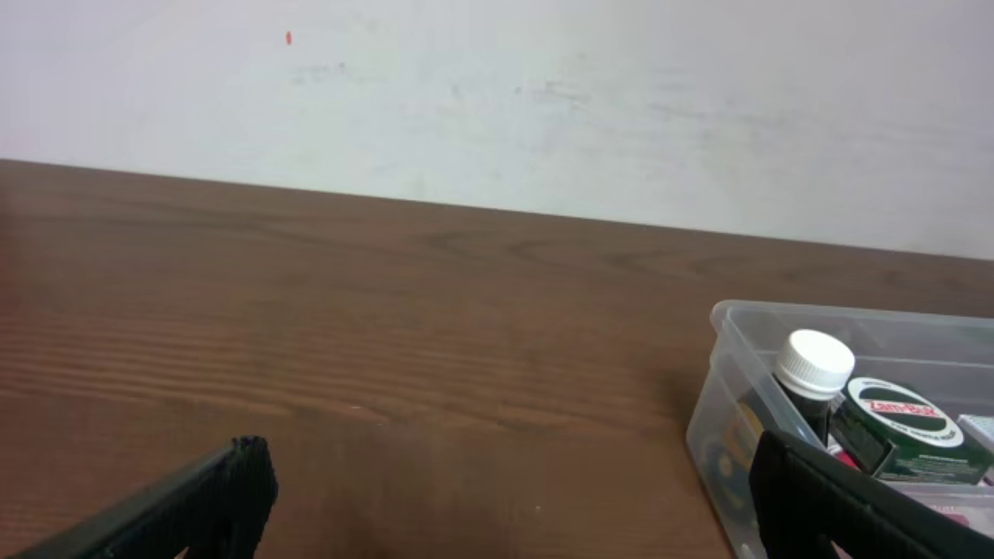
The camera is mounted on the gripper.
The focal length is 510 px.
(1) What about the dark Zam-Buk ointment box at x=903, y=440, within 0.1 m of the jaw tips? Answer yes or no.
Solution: no
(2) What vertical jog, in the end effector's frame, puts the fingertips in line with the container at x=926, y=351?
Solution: down: 0.108 m
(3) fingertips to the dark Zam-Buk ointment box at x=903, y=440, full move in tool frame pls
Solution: right: 0.207 m, down: 0.113 m, forward: 0.123 m
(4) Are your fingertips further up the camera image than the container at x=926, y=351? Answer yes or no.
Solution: no
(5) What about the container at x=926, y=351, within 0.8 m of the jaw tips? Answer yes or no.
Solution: yes
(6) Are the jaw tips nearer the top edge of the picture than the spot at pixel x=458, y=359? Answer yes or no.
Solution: no
